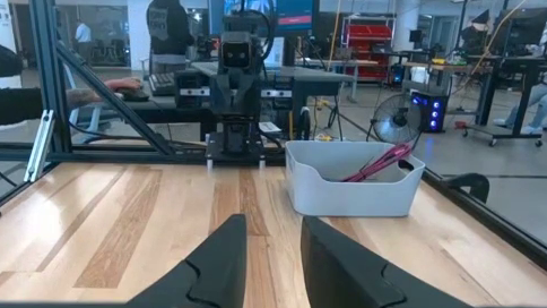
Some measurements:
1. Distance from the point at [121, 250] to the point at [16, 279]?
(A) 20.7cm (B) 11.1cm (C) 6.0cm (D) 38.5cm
B
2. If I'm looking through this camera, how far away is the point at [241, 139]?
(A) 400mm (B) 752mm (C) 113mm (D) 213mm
B
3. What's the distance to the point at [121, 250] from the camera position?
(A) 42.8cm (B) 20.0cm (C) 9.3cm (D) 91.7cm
A
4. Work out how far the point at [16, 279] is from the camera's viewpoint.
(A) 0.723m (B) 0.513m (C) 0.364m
C
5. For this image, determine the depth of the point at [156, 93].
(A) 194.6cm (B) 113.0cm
B
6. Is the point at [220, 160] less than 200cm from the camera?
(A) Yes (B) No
A
